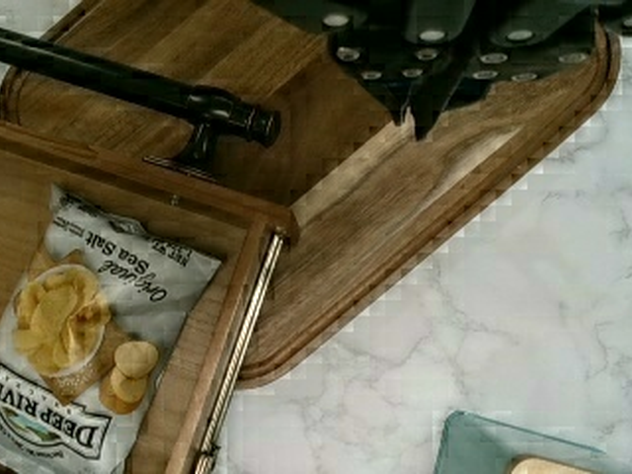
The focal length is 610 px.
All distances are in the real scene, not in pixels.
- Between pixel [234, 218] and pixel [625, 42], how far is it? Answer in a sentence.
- Pixel [234, 218] lies at a distance from pixel [625, 42] of about 12.4 inches.
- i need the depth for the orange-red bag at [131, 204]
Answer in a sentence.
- No orange-red bag in view, so I can't say.
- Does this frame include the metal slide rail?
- yes
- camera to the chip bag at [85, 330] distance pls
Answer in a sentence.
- Measured from the camera, the chip bag at [85, 330] is 14.6 inches away.
